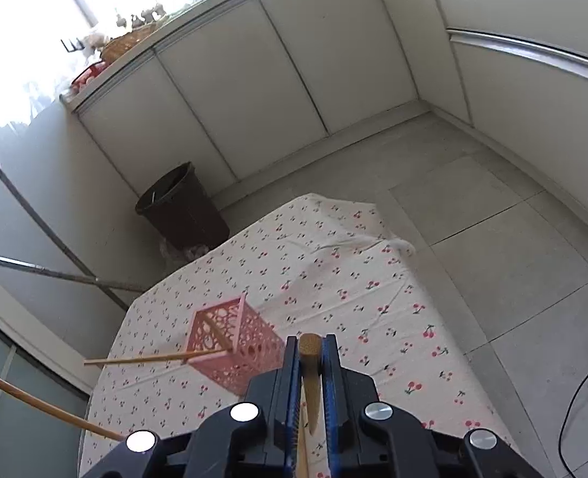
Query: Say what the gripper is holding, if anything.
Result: The gripper is holding a light brown, wooden-looking stick between its fingers.
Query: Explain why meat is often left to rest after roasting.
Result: Resting helps the meat keep more of its juices when it is sliced.
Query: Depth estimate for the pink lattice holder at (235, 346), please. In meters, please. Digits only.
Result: 0.31
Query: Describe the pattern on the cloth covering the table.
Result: small red print on white
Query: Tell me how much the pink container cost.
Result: can't tell from the photo
